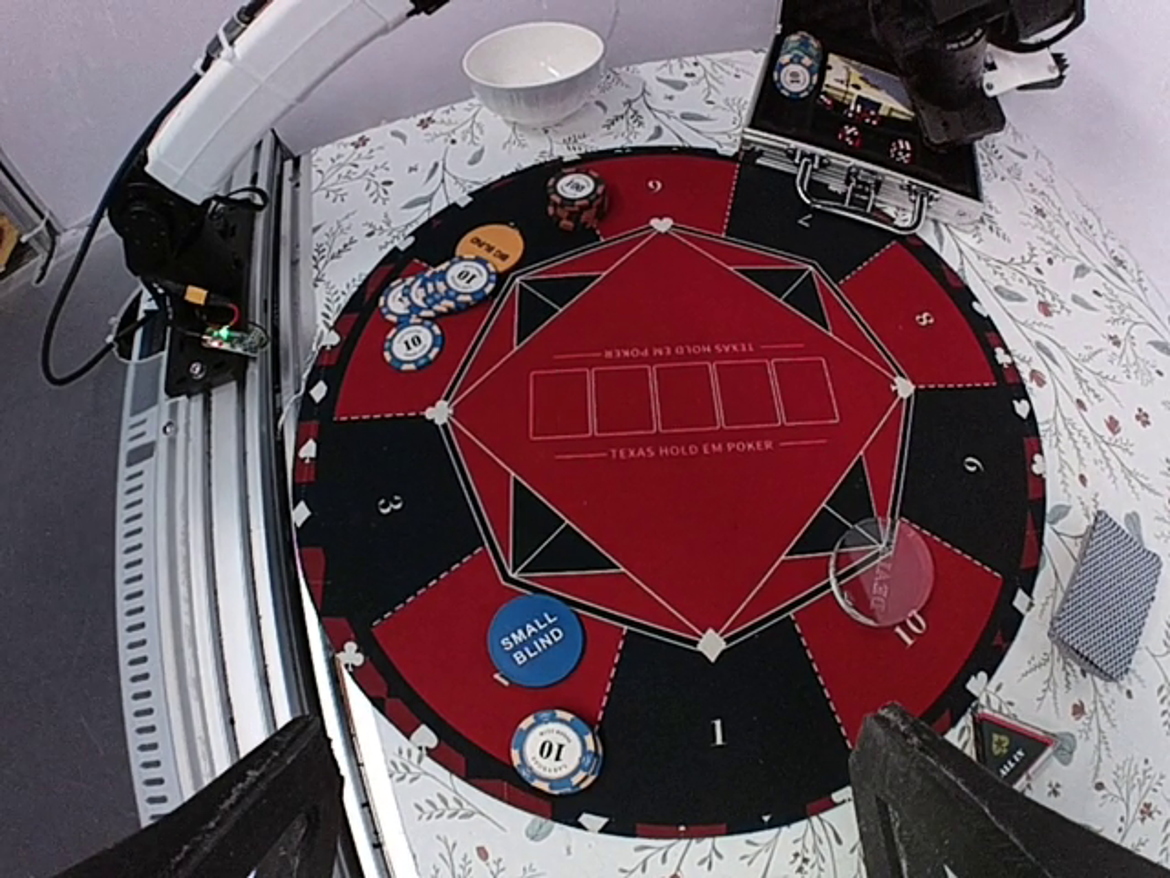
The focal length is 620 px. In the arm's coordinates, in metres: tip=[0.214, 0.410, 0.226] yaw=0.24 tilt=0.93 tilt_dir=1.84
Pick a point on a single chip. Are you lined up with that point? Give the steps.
Single chip: at (558, 750)
Where the gripper would land if lowered straight down: (614, 745)
Offset right in the image ≈ -0.026 m
Offset up in the image ≈ -0.002 m
Image right, in the arm's axes = (cos(yaw), sin(yaw)) = (cos(0.24), sin(0.24)) = (0.971, 0.238)
Image up, in the arm's axes = (-sin(yaw), cos(yaw)) = (-0.238, 0.971)
Move = offset right × image right + offset up × image up = -0.026 × (0.971, 0.238) + (-0.002) × (-0.238, 0.971) = (-0.025, -0.008) m
Goal = tip + move = (0.214, 0.410) + (-0.025, -0.008) = (0.189, 0.402) m
Length of the move = √((-0.025)² + (-0.008)²) = 0.026 m
Lined up (within 0.02 m)? 0.026 ≥ 0.02, so no
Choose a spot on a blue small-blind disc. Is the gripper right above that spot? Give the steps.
Blue small-blind disc: at (534, 641)
Where the gripper would land if lowered straight down: (614, 745)
Offset right in the image ≈ -0.039 m
Offset up in the image ≈ 0.055 m
Image right, in the arm's axes = (cos(yaw), sin(yaw)) = (cos(0.24), sin(0.24)) = (0.971, 0.238)
Image up, in the arm's axes = (-sin(yaw), cos(yaw)) = (-0.238, 0.971)
Move = offset right × image right + offset up × image up = -0.039 × (0.971, 0.238) + 0.055 × (-0.238, 0.971) = (-0.051, 0.044) m
Goal = tip + move = (0.214, 0.410) + (-0.051, 0.044) = (0.163, 0.454) m
Length of the move = √((-0.051)² + 0.044²) = 0.067 m
Lined up (within 0.02 m)? 0.067 ≥ 0.02, so no
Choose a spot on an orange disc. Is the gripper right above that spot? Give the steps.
Orange disc: at (489, 247)
Where the gripper would land if lowered straight down: (614, 745)
Offset right in the image ≈ -0.075 m
Offset up in the image ≈ 0.320 m
Image right, in the arm's axes = (cos(yaw), sin(yaw)) = (cos(0.24), sin(0.24)) = (0.971, 0.238)
Image up, in the arm's axes = (-sin(yaw), cos(yaw)) = (-0.238, 0.971)
Move = offset right × image right + offset up × image up = -0.075 × (0.971, 0.238) + 0.320 × (-0.238, 0.971) = (-0.149, 0.293) m
Goal = tip + move = (0.214, 0.410) + (-0.149, 0.293) = (0.065, 0.703) m
Length of the move = √((-0.149)² + 0.293²) = 0.329 m
Lined up (within 0.02 m)? 0.329 ≥ 0.02, so no
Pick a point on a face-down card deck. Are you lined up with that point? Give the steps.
Face-down card deck: at (1106, 593)
Where the gripper would land if lowered straight down: (614, 745)
Offset right in the image ≈ 0.294 m
Offset up in the image ≈ 0.041 m
Image right, in the arm's axes = (cos(yaw), sin(yaw)) = (cos(0.24), sin(0.24)) = (0.971, 0.238)
Image up, in the arm's axes = (-sin(yaw), cos(yaw)) = (-0.238, 0.971)
Move = offset right × image right + offset up × image up = 0.294 × (0.971, 0.238) + 0.041 × (-0.238, 0.971) = (0.276, 0.110) m
Goal = tip + move = (0.214, 0.410) + (0.276, 0.110) = (0.490, 0.520) m
Length of the move = √(0.276² + 0.110²) = 0.297 m
Lined up (within 0.02 m)? 0.297 ≥ 0.02, so no
